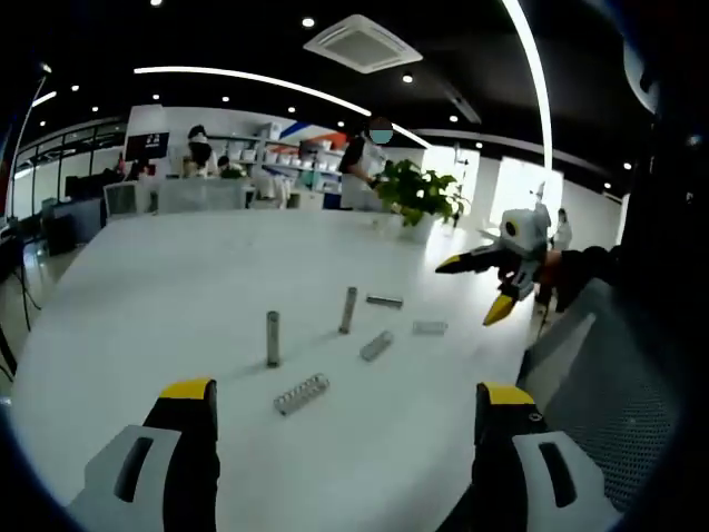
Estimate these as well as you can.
Estimate how far the spot at x=399, y=427 lies from the spot at x=496, y=342 in the physical scene.
0.238 m.
does the spot at x=265, y=148 sit further than 3 m away from the lens
Return a boolean.
True
Distance of the spot at x=265, y=148 relative to the spot at x=179, y=348?
4.792 m.
Please report the distance between the lens and the spot at x=179, y=348.
0.186 m.
Estimate the camera's range to the spot at x=348, y=365.
0.228 m.
In terms of depth, which comes first from the camera: the spot at x=150, y=246 or the spot at x=496, y=342?
The spot at x=496, y=342.
How far does the spot at x=399, y=427 lie from the point of view of this shot?
0.161 m.
